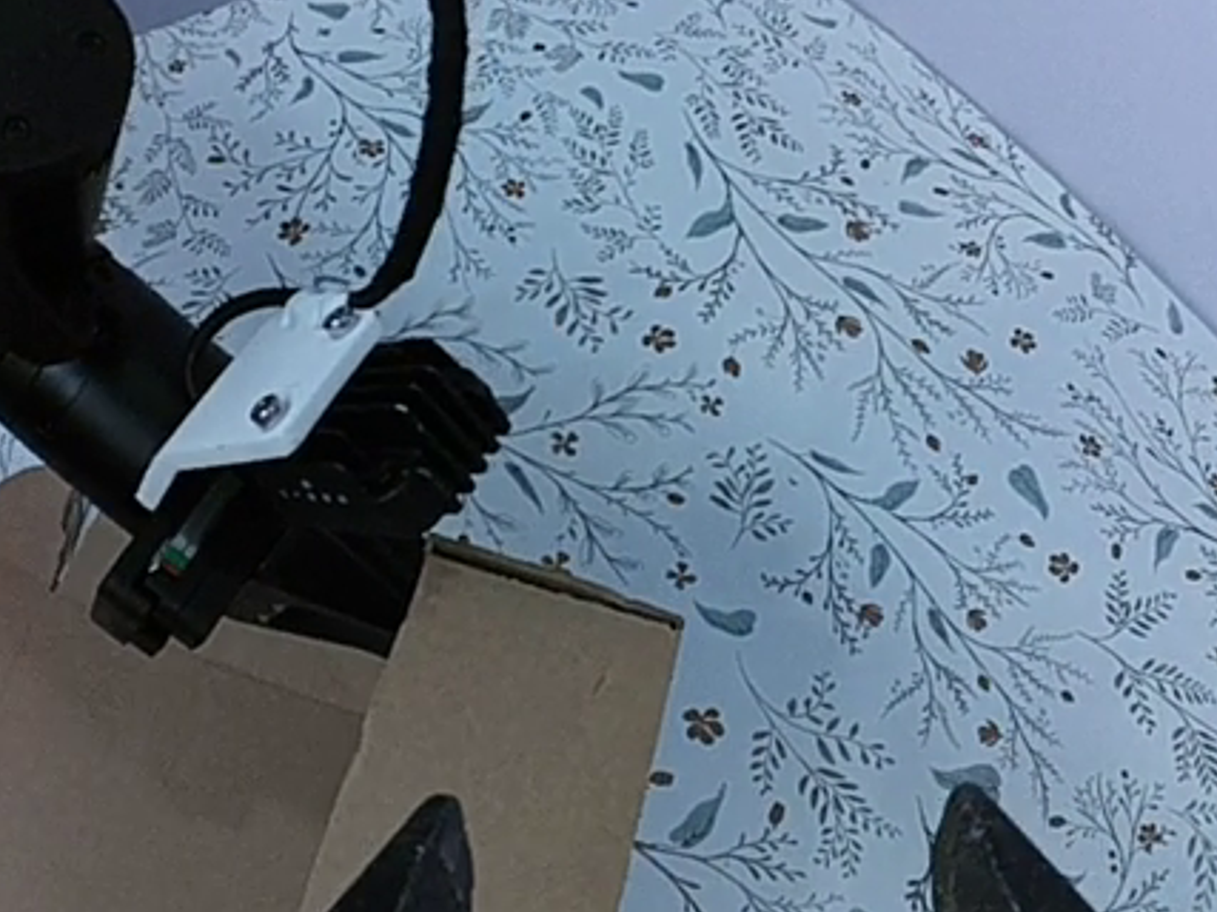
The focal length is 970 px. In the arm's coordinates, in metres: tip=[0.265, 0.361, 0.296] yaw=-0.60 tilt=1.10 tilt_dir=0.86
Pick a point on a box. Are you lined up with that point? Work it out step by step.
Box: pixel (78, 827)
Spot straight below the gripper: (590, 905)
Gap right in the picture ≈ -0.183 m
Gap up in the picture ≈ 0.016 m
Picture right, in the arm's axes = (cos(yaw), sin(yaw)) = (cos(-0.60), sin(-0.60)) = (0.825, -0.565)
Picture up, in the arm's axes = (-sin(yaw), cos(yaw)) = (0.565, 0.825)
Move = gap right * picture right + gap up * picture up = -0.183 * (0.825, -0.565) + 0.016 * (0.565, 0.825) = (-0.142, 0.117) m
Goal = tip + move = (0.265, 0.361) + (-0.142, 0.117) = (0.123, 0.478) m
Length of the move = sqrt((-0.142)^2 + 0.117^2) = 0.184 m
Lined up (within 0.02 m)? 0.184 >= 0.02, so no
